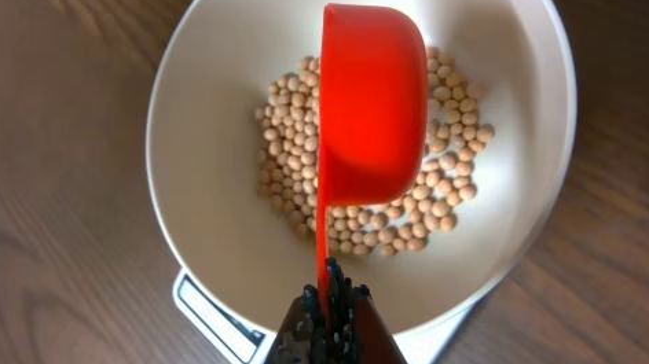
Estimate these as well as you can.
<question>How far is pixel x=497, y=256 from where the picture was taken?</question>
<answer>Its depth is about 15.3 centimetres.</answer>
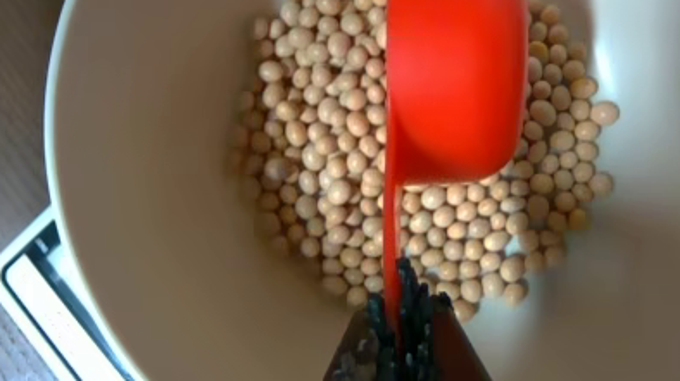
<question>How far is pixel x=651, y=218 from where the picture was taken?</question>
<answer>Its depth is about 15.2 centimetres.</answer>
